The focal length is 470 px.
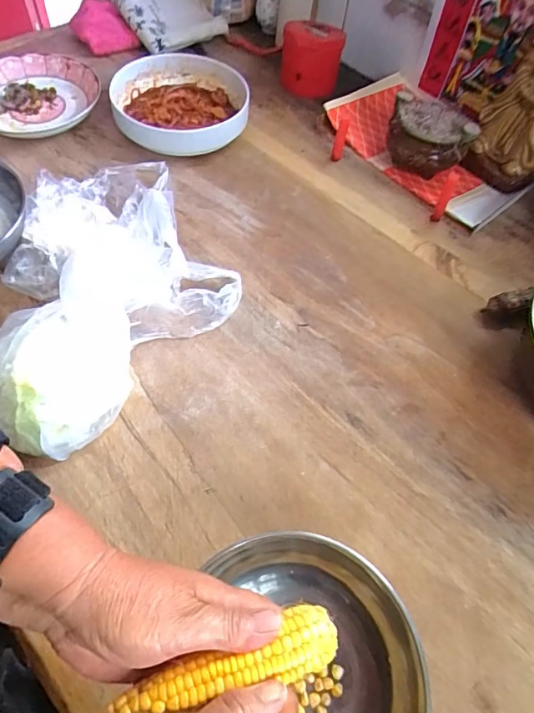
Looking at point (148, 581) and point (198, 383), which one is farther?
point (198, 383)

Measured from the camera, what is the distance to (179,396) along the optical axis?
19.55 inches

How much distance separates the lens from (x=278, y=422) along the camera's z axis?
486 millimetres

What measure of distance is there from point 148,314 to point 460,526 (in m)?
0.390

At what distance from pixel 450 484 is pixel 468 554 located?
0.212 ft

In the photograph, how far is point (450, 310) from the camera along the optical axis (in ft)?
1.912

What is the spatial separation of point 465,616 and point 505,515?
0.105 meters

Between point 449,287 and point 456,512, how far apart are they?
28.8 centimetres

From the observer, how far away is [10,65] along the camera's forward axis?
760 mm

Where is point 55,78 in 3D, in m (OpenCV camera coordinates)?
(-0.347, -0.455, 0.764)

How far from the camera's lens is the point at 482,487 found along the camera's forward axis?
465 mm

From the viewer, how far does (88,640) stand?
0.821ft

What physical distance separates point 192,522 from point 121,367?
17.4cm

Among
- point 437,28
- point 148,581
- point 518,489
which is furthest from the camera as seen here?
point 437,28

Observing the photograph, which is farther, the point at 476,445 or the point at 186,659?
the point at 476,445

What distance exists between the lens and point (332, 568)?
357 millimetres

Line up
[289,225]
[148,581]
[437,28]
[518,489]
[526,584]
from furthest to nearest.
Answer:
[437,28]
[289,225]
[518,489]
[526,584]
[148,581]

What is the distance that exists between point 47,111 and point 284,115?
0.375 meters

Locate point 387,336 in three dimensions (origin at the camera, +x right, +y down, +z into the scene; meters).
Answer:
(0.143, -0.024, 0.553)

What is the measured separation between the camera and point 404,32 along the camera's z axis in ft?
2.624

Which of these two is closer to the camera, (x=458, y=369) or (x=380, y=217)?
(x=458, y=369)

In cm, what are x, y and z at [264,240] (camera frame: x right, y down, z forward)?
(-0.4, -15.3, 61.7)

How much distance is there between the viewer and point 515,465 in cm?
48.2
